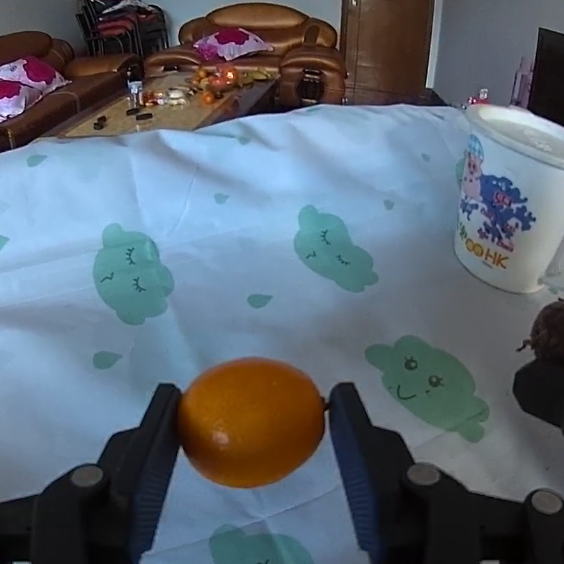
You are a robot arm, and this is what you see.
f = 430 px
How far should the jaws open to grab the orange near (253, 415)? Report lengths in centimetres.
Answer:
Around 3.8 centimetres
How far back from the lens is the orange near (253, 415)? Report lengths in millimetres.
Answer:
Around 100 millimetres
